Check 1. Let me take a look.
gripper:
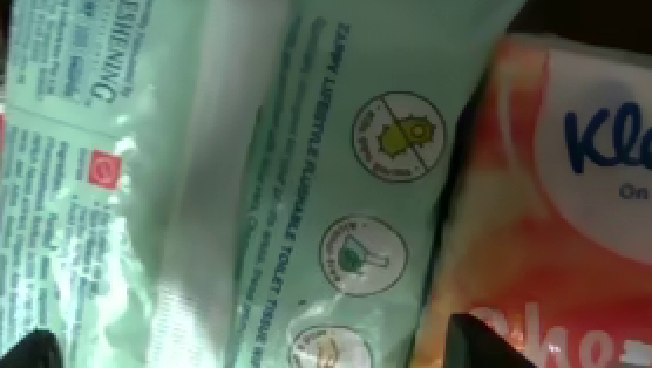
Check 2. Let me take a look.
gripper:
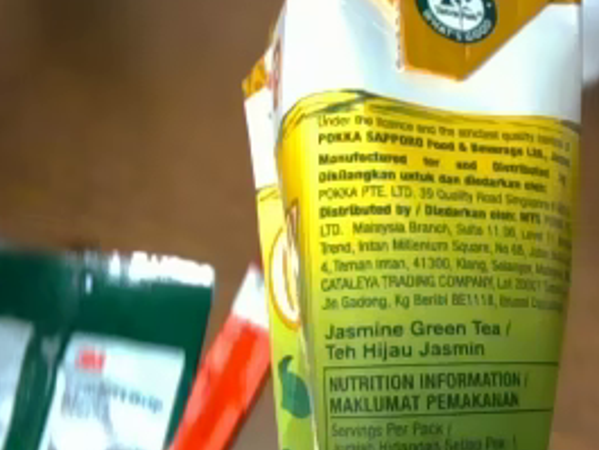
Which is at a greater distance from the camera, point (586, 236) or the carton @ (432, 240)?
point (586, 236)
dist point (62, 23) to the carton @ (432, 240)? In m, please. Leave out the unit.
0.43
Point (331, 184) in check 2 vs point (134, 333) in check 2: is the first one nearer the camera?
Yes
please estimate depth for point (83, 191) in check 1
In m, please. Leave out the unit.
0.11
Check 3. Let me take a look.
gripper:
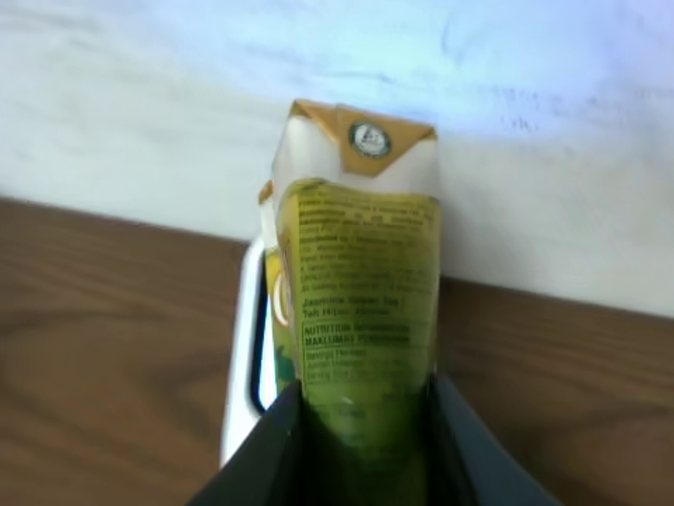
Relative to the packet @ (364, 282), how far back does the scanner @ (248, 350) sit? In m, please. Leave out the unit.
0.12
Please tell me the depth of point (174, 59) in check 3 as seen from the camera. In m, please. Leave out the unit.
0.22
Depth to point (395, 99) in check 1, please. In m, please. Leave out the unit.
0.11
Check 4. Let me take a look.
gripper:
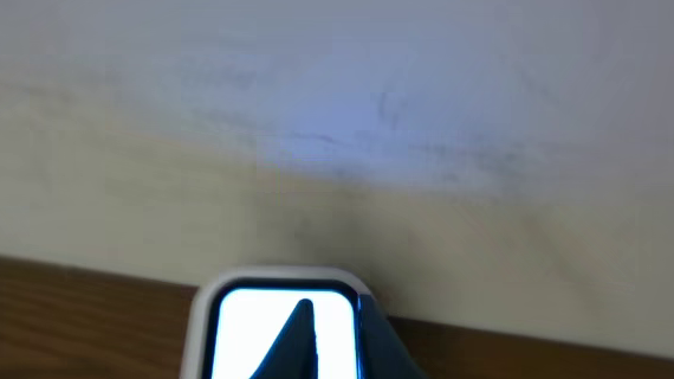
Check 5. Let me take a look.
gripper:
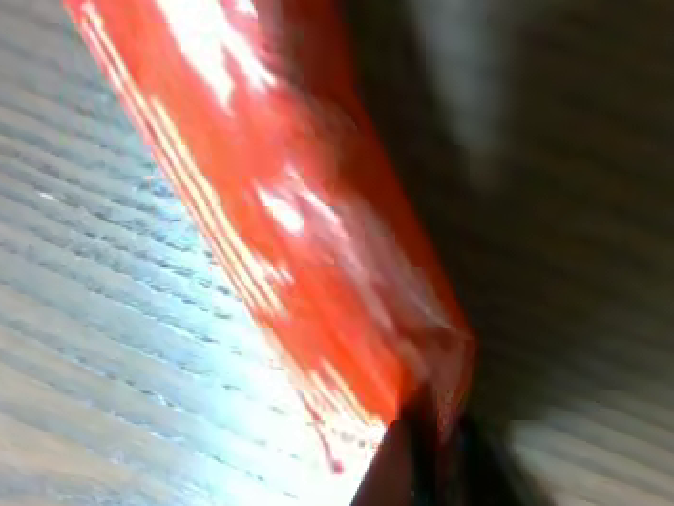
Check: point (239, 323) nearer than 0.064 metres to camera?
No
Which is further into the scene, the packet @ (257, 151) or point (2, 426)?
point (2, 426)
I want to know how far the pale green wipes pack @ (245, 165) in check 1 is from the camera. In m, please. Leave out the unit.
0.11
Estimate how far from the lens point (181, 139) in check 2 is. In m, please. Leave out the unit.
0.42
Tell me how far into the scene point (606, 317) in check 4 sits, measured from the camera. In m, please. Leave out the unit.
0.28
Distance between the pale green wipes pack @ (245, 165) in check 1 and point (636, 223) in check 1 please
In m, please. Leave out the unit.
0.05
